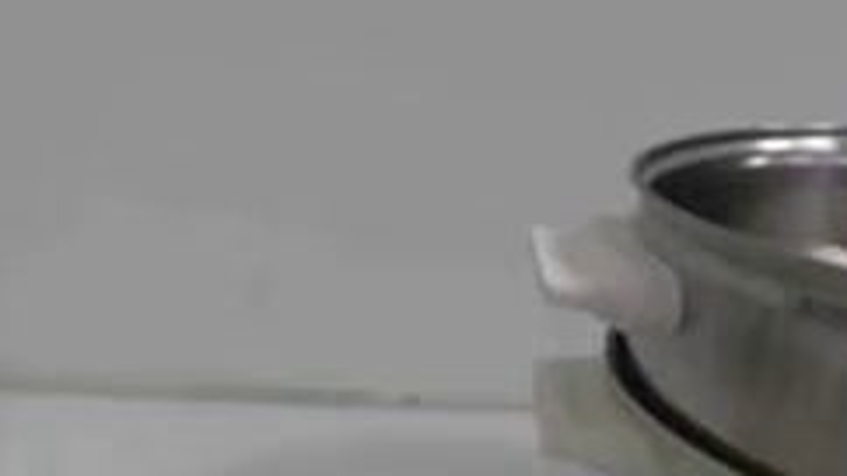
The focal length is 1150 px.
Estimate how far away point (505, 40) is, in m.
0.697
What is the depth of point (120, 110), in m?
0.724
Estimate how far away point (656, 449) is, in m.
0.391
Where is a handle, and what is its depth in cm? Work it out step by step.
Location: (603, 274)
Edges: (540, 274), (673, 274)
Span in pixels = 673 - 540 = 133 px
True span ≈ 4.4 cm
Depth = focal length * true span / span in pixels = 1150 * 4.4 / 133 = 38.0 cm
